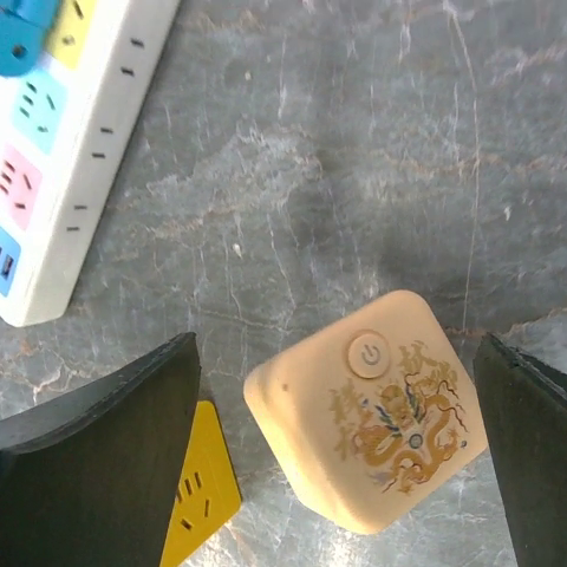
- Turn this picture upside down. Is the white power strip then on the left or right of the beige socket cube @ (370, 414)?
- right
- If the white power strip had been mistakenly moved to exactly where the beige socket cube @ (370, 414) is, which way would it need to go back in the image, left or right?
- left
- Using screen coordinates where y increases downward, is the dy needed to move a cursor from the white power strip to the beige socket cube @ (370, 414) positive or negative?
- positive
